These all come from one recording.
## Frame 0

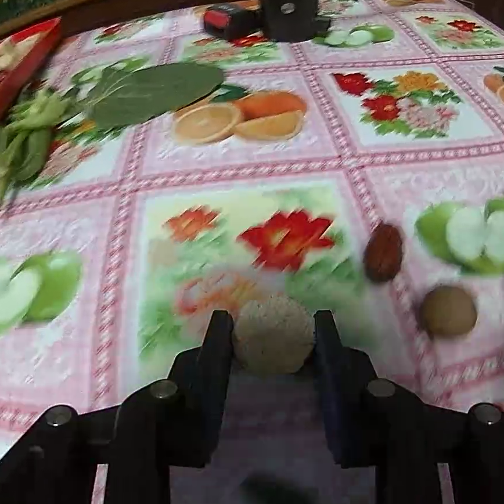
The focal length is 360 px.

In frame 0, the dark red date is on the right.
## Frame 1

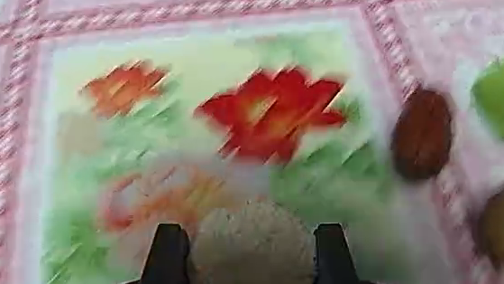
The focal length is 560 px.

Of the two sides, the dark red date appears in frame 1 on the right.
